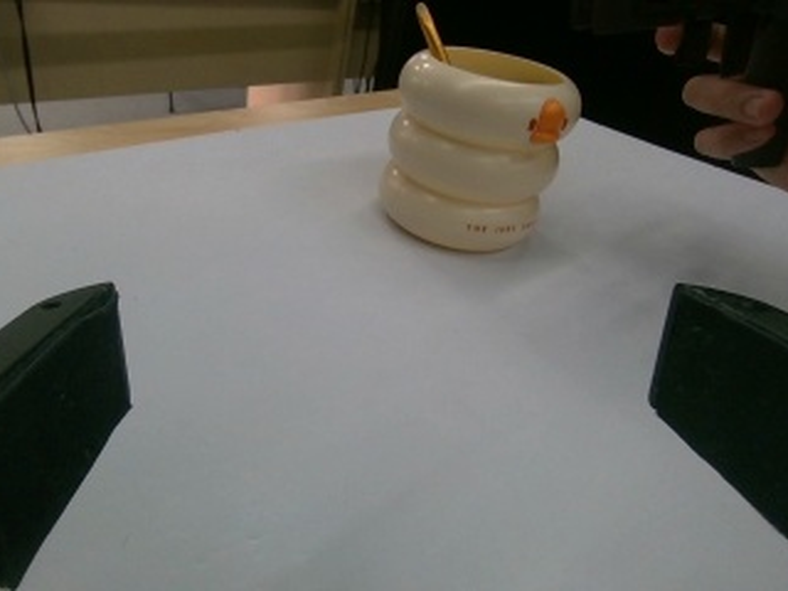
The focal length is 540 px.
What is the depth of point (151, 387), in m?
0.208
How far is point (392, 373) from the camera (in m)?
0.233
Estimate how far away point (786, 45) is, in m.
0.272
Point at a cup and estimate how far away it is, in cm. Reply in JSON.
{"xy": [486, 116], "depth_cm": 27.3}
